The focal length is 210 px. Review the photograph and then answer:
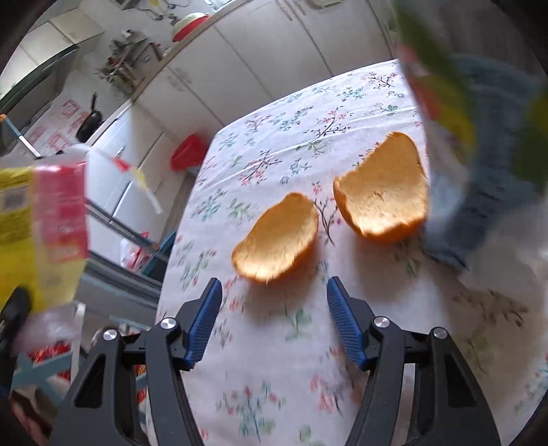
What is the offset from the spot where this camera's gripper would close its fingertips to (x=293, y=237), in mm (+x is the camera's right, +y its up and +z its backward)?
(12, 31, -12)

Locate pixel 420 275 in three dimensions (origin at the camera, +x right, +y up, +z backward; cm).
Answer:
(8.3, -2.6, -9.7)

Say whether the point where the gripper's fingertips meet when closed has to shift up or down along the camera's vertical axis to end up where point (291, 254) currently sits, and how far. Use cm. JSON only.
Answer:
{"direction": "up", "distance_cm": 2.1}

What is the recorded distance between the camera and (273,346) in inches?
4.85

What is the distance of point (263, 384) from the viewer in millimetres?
111

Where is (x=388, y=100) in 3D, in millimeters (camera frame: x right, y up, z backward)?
(129, 146, -178)

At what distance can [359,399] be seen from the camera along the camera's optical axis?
0.258 feet

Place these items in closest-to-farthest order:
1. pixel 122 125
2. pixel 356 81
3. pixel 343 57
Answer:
1. pixel 356 81
2. pixel 343 57
3. pixel 122 125

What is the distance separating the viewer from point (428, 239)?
0.300ft

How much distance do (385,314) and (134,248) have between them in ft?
3.27

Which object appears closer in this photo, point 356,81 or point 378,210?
point 378,210

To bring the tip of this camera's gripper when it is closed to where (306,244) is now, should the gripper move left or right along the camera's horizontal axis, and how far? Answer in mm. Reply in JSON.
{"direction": "right", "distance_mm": 20}

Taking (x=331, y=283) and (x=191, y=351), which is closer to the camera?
(x=191, y=351)

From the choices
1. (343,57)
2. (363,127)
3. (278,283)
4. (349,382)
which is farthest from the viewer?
(343,57)

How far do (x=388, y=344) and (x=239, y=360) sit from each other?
0.11 metres

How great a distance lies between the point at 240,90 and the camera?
1.00m

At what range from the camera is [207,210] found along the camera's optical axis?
0.25 meters

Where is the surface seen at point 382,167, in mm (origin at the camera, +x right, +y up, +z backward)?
(74, 42, -125)

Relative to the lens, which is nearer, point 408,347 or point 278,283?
point 408,347

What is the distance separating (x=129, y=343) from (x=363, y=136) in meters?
0.23

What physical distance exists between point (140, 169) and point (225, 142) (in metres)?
1.04

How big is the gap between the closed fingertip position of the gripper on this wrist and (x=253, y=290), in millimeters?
32

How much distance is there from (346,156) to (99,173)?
119.7 centimetres

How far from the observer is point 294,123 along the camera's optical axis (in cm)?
24.8

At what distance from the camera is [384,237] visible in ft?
0.34

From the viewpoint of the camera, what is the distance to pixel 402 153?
0.383 feet

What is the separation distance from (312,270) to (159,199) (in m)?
1.26
